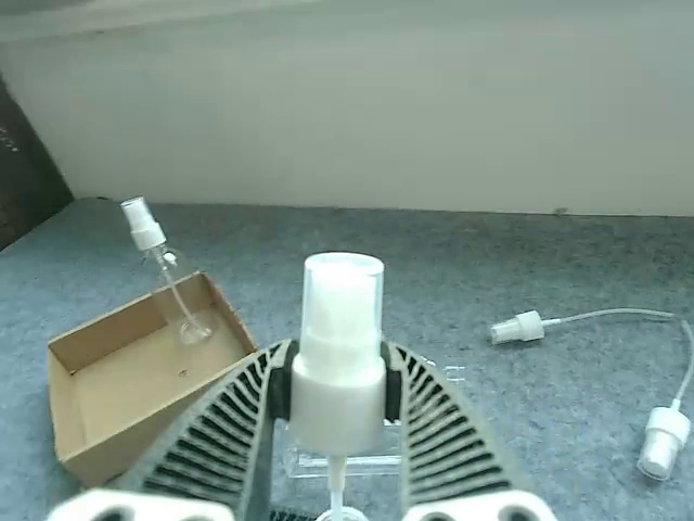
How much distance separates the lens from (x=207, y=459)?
0.086 metres

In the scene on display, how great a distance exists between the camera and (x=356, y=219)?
0.589 m

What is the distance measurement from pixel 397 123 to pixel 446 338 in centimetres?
24.3

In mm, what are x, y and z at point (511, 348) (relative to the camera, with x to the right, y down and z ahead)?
(123, 71, 397)

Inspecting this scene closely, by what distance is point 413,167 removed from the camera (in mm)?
553

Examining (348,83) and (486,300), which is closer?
(486,300)

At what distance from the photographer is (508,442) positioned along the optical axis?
0.335 metres

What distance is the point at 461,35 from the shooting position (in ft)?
1.481

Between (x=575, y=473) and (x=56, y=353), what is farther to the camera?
(x=56, y=353)

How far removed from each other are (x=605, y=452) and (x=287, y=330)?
0.895ft

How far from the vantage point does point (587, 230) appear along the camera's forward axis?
0.495 metres

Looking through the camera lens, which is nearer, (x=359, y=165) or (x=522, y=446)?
(x=522, y=446)

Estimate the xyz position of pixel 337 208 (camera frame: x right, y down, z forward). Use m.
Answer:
(-0.027, -0.066, 0.614)

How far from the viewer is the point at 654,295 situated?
1.363 feet

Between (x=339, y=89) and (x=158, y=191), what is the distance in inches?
13.37

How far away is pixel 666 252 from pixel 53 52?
730mm

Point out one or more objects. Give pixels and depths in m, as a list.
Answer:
- box [80, 435]: 0.391 m

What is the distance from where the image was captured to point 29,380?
46.5 cm
